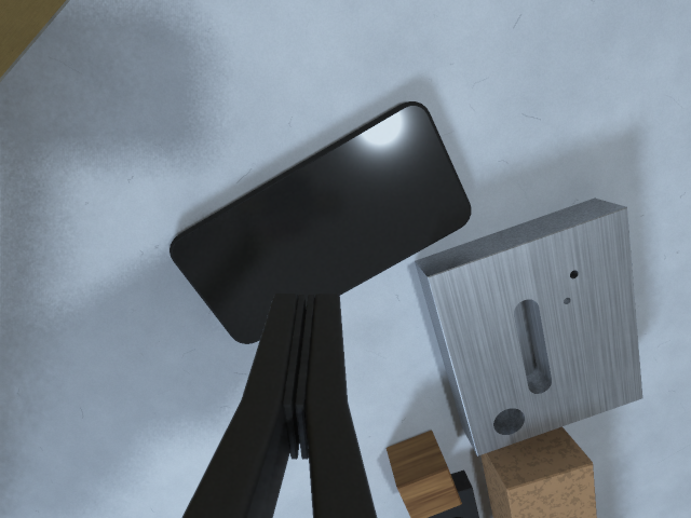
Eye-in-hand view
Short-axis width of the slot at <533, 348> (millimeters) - 14 millimeters
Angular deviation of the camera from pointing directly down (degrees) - 20 degrees
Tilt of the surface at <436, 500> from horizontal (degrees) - 0 degrees
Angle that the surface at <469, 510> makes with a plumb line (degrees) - 90 degrees
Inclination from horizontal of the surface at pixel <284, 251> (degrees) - 0 degrees
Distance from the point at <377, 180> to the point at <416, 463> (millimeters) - 174 millimeters
